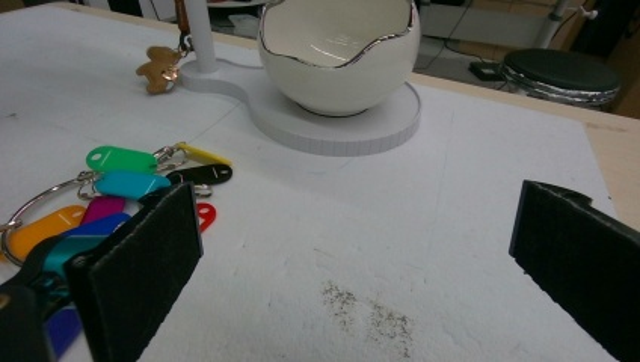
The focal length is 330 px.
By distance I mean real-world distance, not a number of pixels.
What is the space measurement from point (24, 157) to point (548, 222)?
1.081 ft

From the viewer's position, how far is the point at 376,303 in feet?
0.570

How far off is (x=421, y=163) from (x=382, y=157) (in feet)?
0.105

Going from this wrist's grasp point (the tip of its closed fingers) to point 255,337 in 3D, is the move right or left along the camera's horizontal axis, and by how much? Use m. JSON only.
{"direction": "left", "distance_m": 0.040}

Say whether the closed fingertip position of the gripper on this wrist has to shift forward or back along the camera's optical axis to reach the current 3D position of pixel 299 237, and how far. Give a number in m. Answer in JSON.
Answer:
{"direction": "forward", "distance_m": 0.092}

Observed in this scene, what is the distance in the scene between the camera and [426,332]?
0.535 feet

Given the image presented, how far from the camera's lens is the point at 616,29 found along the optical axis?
73.10 inches

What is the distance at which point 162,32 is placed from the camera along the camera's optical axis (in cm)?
47.1

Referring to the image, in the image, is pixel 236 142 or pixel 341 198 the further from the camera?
pixel 236 142

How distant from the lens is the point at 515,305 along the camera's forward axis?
6.94 inches

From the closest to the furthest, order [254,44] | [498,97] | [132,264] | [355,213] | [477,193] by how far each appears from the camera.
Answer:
[132,264] < [355,213] < [477,193] < [498,97] < [254,44]

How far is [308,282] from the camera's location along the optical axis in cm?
18.1

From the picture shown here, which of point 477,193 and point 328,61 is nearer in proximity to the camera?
point 477,193

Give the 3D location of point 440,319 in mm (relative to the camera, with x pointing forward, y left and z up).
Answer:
(169, -62, -72)

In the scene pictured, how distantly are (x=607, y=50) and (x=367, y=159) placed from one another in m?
2.455

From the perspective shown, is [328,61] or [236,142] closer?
[236,142]

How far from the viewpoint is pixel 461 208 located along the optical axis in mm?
230

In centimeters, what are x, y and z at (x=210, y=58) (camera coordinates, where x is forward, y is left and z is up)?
(34.0, 11.4, 12.7)

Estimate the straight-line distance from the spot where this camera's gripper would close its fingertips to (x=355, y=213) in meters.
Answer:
0.112

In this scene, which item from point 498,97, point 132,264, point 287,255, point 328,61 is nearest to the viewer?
point 132,264

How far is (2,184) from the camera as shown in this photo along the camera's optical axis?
0.226m

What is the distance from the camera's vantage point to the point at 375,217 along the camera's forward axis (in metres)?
0.220

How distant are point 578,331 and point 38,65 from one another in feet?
1.765

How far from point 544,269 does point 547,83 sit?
1.044 metres

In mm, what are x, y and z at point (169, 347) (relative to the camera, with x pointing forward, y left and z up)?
(152, 70, -78)

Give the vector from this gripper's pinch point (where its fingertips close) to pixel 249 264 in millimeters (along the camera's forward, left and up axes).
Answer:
(76, 49, -42)

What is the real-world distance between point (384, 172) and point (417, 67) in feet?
6.570
